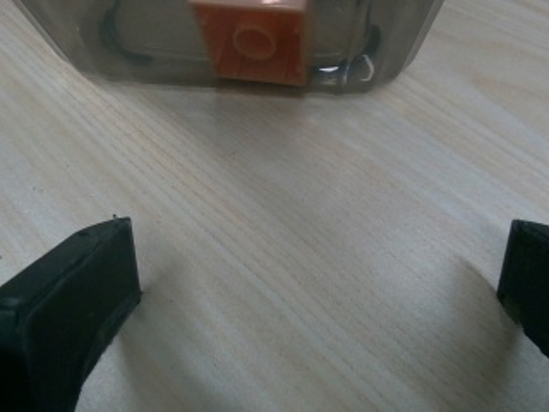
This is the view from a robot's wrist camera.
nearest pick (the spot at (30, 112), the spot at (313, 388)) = spot at (313, 388)
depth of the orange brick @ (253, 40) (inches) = 4.2
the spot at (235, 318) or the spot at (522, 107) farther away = spot at (522, 107)
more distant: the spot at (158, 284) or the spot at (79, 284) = spot at (158, 284)
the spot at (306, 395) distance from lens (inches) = 3.4
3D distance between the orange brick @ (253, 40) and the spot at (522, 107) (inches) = 3.7
